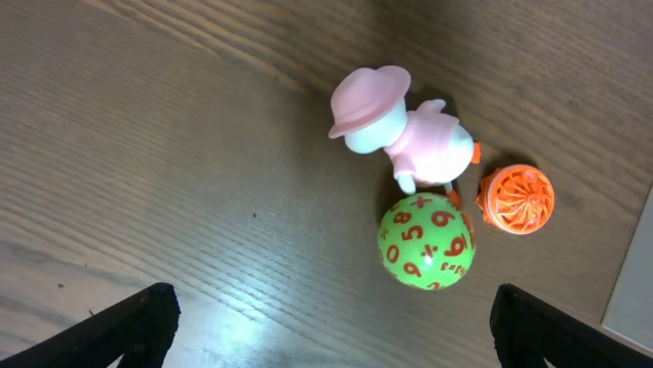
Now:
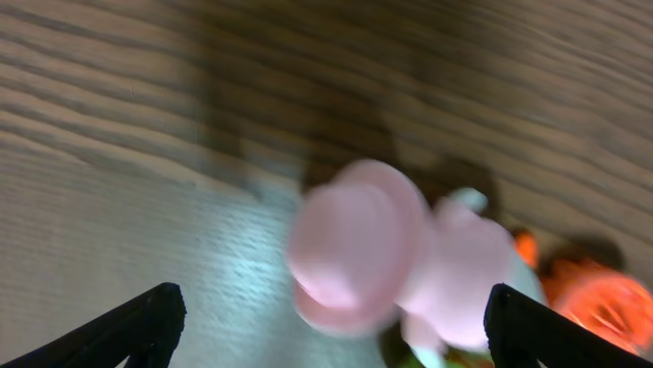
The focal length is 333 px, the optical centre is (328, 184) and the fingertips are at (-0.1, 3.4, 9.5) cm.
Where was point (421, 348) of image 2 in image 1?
[402, 173]
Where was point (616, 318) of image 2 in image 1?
[524, 184]
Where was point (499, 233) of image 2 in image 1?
[452, 119]
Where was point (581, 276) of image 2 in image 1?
[505, 166]
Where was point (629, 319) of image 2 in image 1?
[532, 186]
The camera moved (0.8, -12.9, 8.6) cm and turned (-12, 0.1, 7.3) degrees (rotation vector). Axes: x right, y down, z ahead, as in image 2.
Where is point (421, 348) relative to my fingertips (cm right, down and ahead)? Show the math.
In image 1: (402, 173)
Lens distortion: small
Without the rotation = (402, 173) rotated by (12, -0.1, -7.3) degrees = (397, 92)
Shift in y = 92 - 348 = -256 px
Pixels from centre = 92 - 184 = -92 px
Depth = (focal length × move down - pixels from centre × move ahead) / shift = (333 × (-12.9) - (-92) × 8.6) / (-256) = (-4295.7 - (-791.2)) / (-256) = -3504.5 / (-256) = 13.7 cm
Right of the camera = (x - centre x) × depth / focal length = (421 - 328) × 13.7 / 333 = 3.8 cm
Down from the camera = (y - centre y) × depth / focal length = (348 - 184) × 13.7 / 333 = 6.7 cm
From the fingertips = (right, down, depth) - fingertips = (3.8, 6.7, 13.7) - (-0.1, 3.4, 9.5) = (3.9, 3.3, 4.2) cm
Between the fingers? no
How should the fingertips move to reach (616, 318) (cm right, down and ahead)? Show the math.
In image 1: (524, 184)
Lens distortion: small
Without the rotation = (524, 184) rotated by (12, -0.1, -7.3) degrees = (523, 87)
Shift in y = 87 - 318 = -231 px
Pixels from centre = 87 - 184 = -97 px
Depth = (focal length × move down - pixels from centre × move ahead) / shift = (333 × (-12.9) - (-97) × 8.6) / (-231) = (-4295.7 - (-834.2)) / (-231) = -3461.5 / (-231) = 15.0 cm
Right of the camera ≈ 13.2 cm
Down from the camera ≈ 6.1 cm
From the fingertips = (right, down, depth) - fingertips = (13.2, 6.1, 15.0) - (-0.1, 3.4, 9.5) = (13.3, 2.7, 5.5) cm
Between the fingers? no
